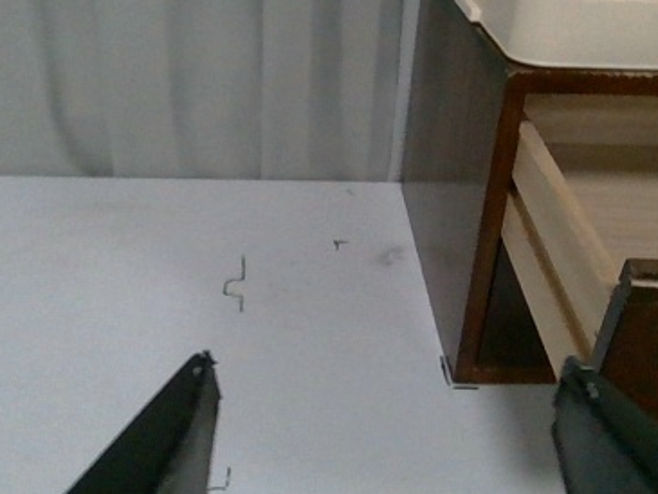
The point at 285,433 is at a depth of 44 cm.
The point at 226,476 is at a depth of 41 cm.
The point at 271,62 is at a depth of 62 cm.
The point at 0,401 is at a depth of 45 cm.
